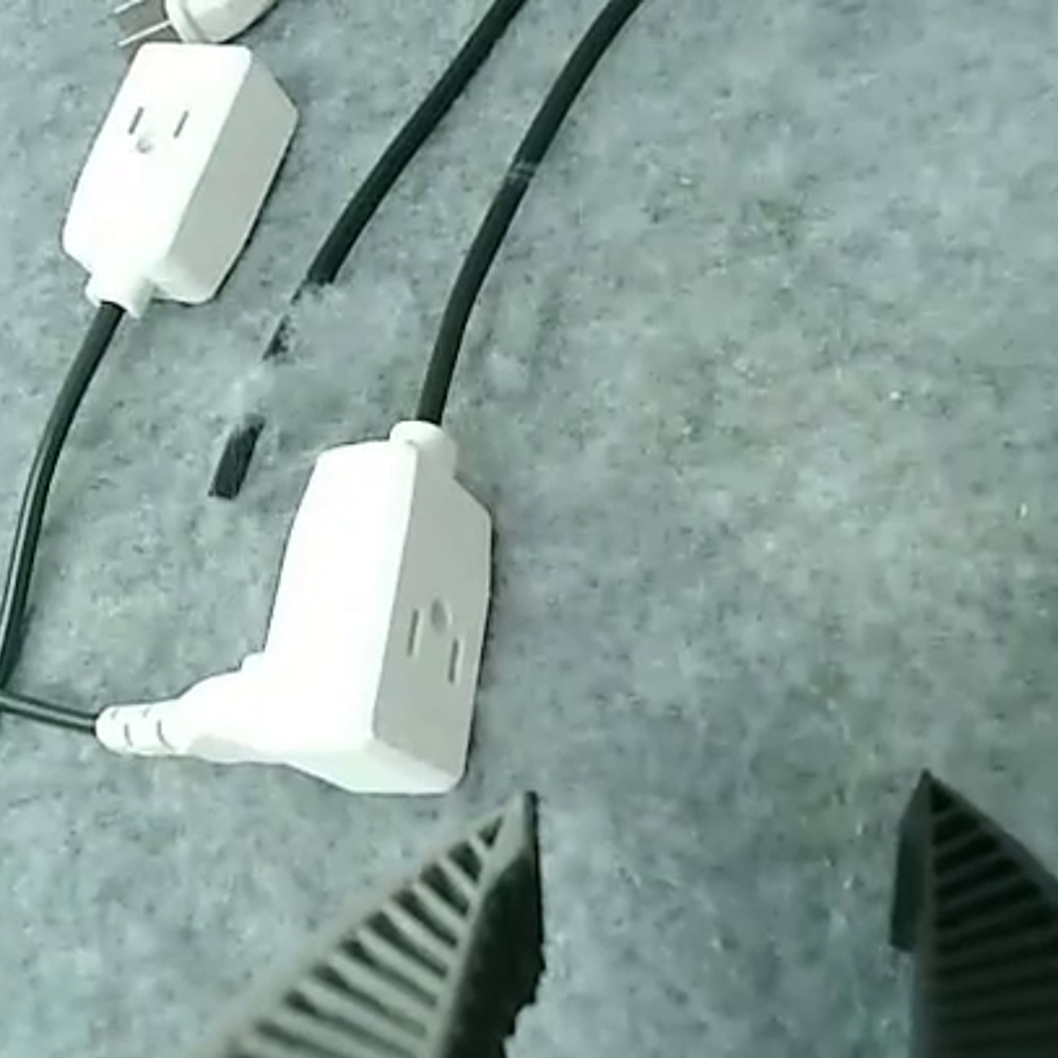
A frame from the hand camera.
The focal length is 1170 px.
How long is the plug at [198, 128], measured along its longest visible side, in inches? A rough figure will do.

2 inches

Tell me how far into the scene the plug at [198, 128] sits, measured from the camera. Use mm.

232 millimetres

